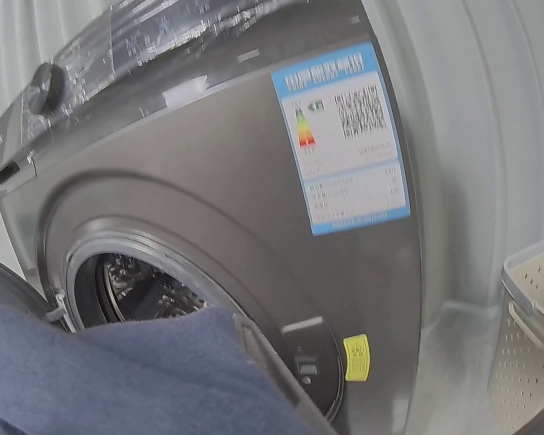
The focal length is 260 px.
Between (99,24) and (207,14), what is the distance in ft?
0.404

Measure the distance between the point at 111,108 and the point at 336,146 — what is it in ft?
0.604

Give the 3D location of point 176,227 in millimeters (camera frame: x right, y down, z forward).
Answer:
(-84, 10, 220)

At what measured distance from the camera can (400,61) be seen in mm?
537

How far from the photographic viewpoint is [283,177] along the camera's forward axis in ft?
0.565

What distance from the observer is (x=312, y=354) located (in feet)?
0.749

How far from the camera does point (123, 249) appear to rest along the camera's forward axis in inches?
9.32

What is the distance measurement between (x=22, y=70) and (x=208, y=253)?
1382 millimetres

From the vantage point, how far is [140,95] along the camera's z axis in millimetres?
169

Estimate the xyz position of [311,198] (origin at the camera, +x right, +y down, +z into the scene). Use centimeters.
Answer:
(2.7, -1.2, 17.3)

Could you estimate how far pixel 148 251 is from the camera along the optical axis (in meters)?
0.229

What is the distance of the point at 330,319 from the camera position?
0.205 metres

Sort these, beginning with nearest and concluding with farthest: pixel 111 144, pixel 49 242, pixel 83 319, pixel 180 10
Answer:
1. pixel 180 10
2. pixel 111 144
3. pixel 49 242
4. pixel 83 319

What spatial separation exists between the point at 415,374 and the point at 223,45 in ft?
1.013

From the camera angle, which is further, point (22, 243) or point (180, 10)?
point (22, 243)

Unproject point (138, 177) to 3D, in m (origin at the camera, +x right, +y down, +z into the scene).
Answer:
(-0.116, -0.033, 0.204)

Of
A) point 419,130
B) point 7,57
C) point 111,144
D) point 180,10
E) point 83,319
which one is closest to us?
point 180,10

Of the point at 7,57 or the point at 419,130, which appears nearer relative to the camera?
the point at 419,130

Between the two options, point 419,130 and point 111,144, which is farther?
point 419,130

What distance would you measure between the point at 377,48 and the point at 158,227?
8.95 inches

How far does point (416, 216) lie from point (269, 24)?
156mm

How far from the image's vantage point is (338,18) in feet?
0.422

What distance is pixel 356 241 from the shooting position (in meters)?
0.177
